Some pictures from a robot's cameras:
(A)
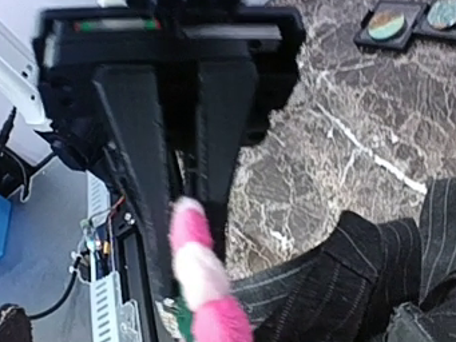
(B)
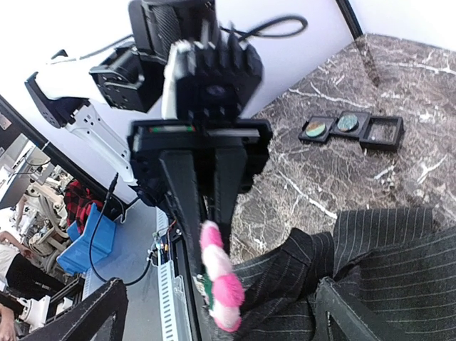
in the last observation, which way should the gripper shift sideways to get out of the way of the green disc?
left
